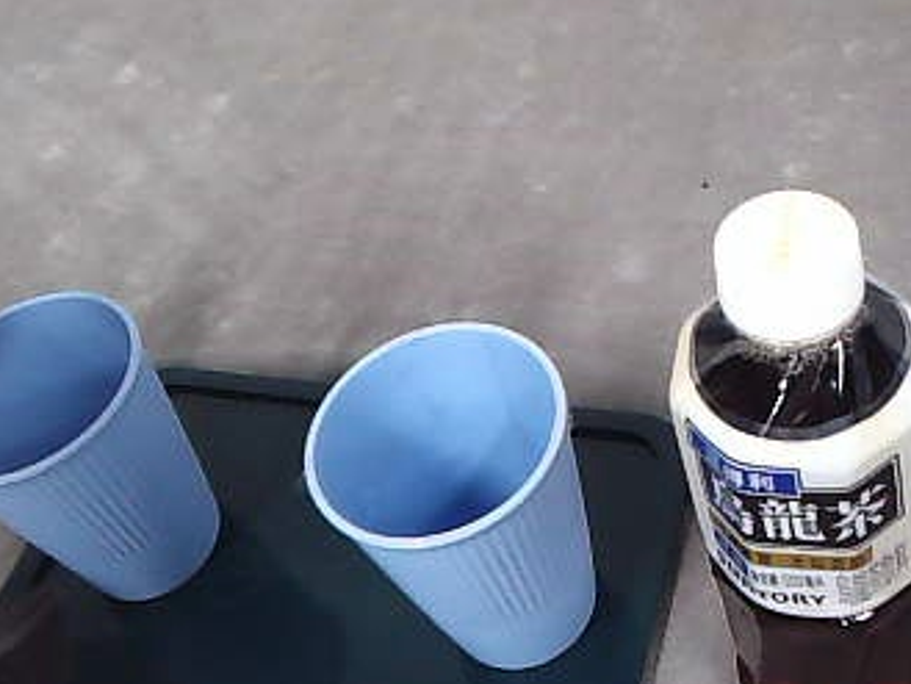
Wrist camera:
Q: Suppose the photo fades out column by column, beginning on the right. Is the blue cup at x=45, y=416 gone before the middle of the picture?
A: no
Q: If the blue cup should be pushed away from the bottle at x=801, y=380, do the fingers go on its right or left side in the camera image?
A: right
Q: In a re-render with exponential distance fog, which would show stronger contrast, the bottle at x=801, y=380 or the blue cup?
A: the bottle
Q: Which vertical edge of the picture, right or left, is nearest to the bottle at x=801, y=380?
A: right
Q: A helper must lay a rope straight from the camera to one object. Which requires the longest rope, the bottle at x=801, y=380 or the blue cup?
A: the blue cup
